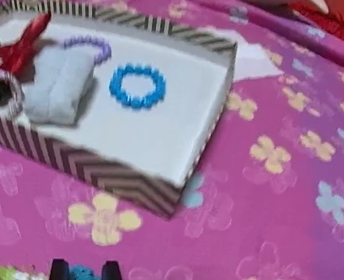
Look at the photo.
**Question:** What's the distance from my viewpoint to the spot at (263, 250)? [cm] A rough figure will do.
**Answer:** Estimated at 19 cm.

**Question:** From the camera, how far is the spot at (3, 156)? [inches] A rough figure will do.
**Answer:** The depth is 8 in.

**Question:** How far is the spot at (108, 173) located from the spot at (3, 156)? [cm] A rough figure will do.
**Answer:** Estimated: 9 cm.

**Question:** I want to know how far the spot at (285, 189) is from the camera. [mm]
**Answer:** Its depth is about 235 mm.

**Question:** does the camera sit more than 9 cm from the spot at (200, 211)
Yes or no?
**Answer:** yes

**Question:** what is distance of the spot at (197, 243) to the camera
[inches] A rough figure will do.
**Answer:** Roughly 7 in.

